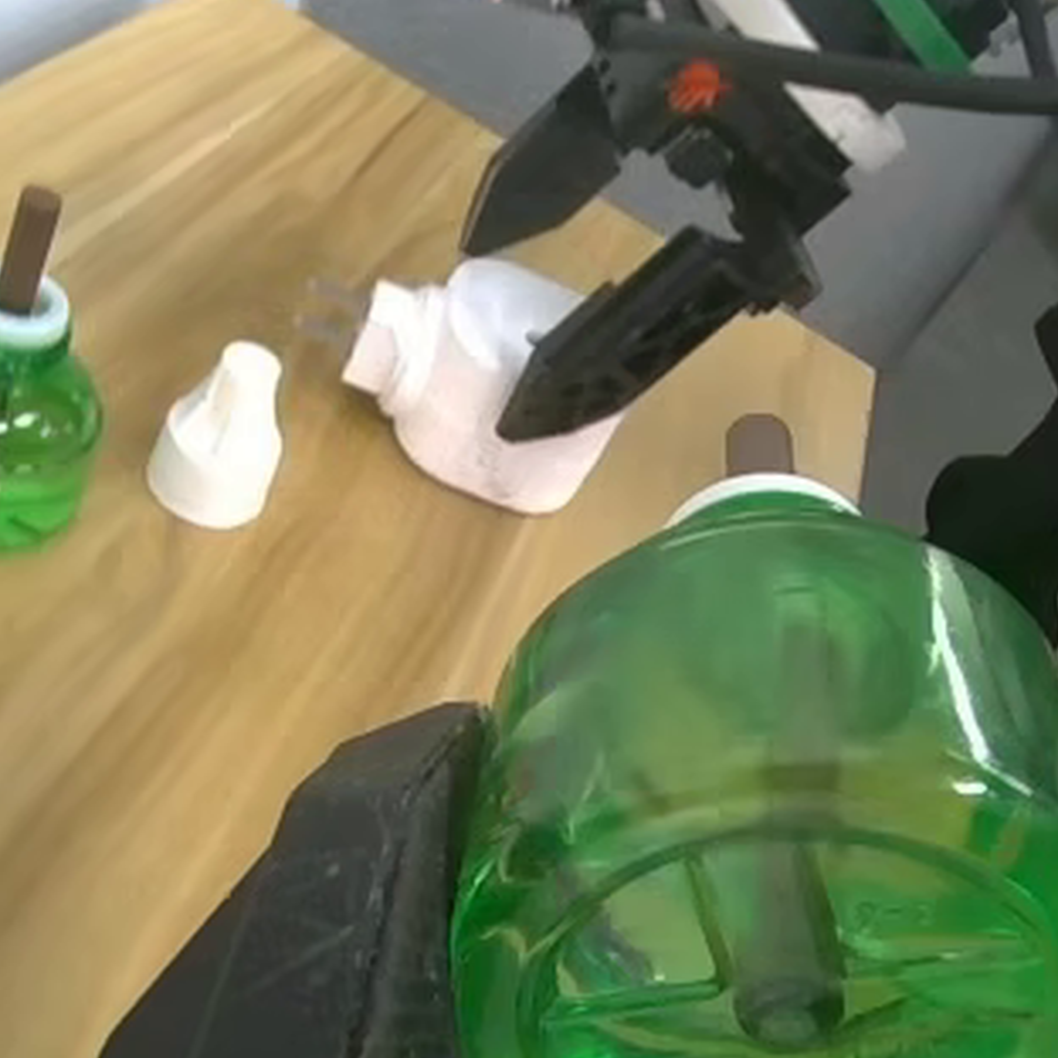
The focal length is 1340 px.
What is the position of the green liquid bottle in cm, measured from the camera along the axes x right, y down, z forward?
Answer:
0.8, 1.7, 7.8
